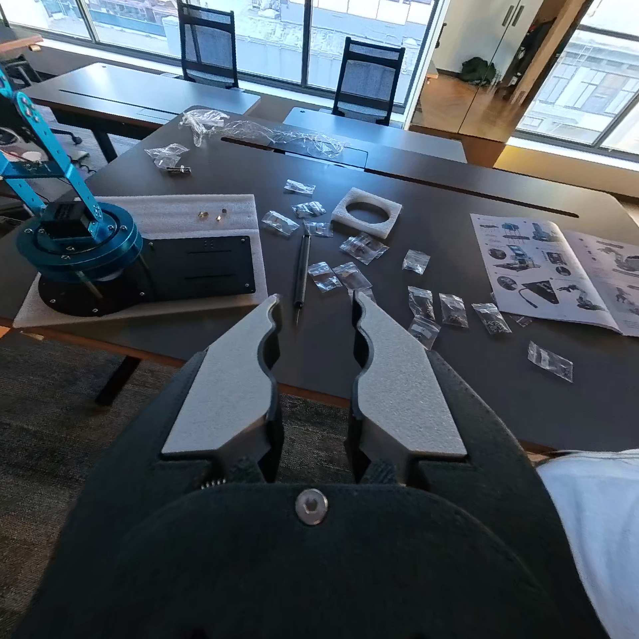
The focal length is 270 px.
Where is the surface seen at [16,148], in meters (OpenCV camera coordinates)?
(-1.176, -0.663, 1.041)

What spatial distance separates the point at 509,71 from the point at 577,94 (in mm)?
1163

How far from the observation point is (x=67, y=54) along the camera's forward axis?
2.89 metres

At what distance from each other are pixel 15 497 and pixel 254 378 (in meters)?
1.65

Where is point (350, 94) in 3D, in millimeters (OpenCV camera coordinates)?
(243, -1780, 2120)

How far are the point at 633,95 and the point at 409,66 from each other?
87.07 inches

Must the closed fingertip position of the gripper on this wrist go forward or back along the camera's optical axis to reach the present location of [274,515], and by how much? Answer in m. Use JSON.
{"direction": "back", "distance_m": 0.104}

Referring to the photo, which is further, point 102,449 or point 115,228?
point 102,449

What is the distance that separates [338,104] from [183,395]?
273.6 centimetres

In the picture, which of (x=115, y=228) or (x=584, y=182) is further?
(x=584, y=182)

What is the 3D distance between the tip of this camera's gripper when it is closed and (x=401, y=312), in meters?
0.30

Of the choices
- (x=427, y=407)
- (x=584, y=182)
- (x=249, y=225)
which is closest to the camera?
(x=427, y=407)

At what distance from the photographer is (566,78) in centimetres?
264.5

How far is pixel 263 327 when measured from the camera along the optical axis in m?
0.10

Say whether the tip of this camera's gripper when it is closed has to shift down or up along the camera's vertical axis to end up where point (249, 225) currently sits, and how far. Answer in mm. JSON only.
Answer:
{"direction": "up", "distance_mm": 159}

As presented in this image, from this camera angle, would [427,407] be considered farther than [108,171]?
No

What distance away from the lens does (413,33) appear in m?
2.61

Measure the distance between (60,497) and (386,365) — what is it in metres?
1.58

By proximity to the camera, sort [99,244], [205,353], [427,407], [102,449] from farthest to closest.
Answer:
[102,449], [99,244], [205,353], [427,407]

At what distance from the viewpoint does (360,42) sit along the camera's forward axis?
76.61 inches

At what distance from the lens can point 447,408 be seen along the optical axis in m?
0.07

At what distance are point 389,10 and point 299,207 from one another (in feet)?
11.19

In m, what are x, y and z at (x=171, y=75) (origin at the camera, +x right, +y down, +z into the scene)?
(-1.454, -2.396, 2.635)

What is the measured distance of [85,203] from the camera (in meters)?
0.30

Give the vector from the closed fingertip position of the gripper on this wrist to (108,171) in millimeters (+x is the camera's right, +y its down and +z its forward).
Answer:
(-425, -285, 389)

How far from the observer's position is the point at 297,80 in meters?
3.05

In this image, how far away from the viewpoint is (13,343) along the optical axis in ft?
4.54
